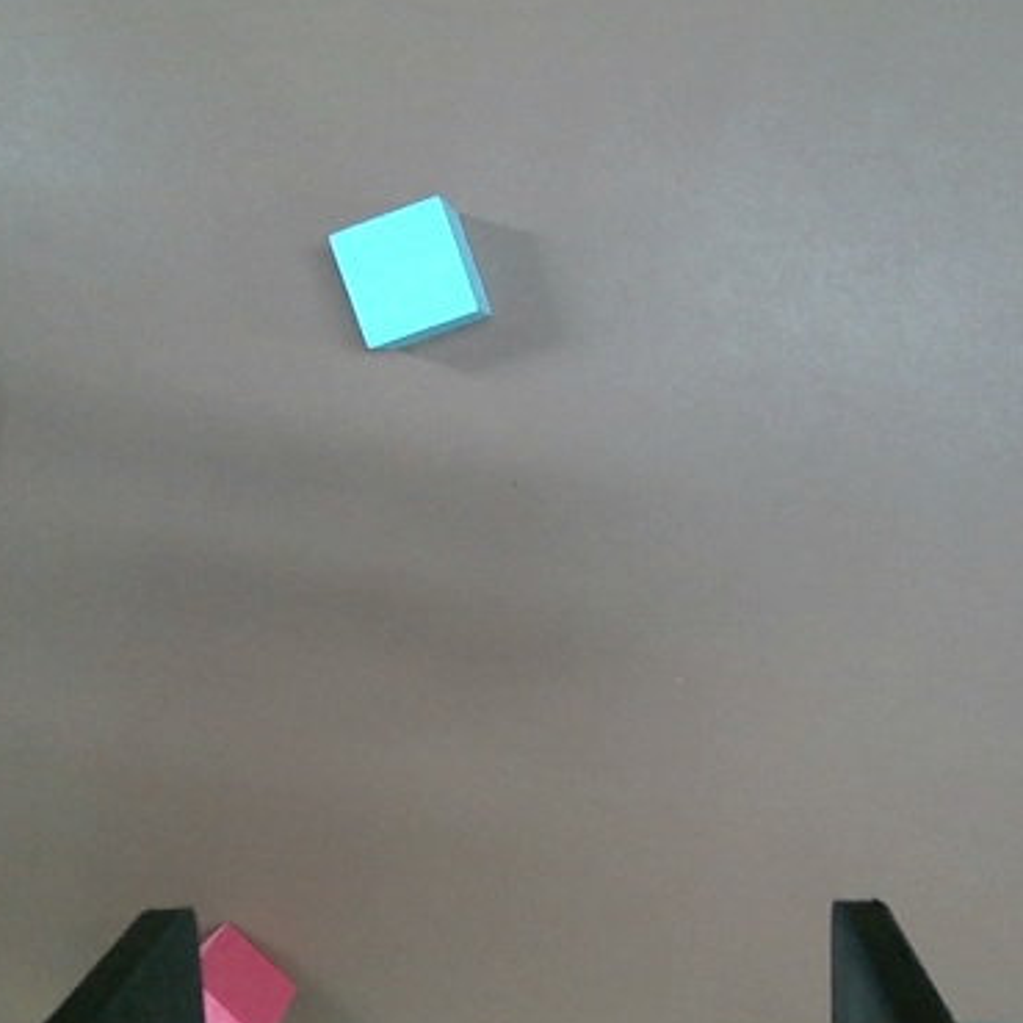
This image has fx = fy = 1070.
Ignore everything else; how wide is the blue block at pixel (407, 266)? 64 mm.
Which one is closer up, the blue block at pixel (407, 266) or the pink cube at pixel (247, 993)? The blue block.
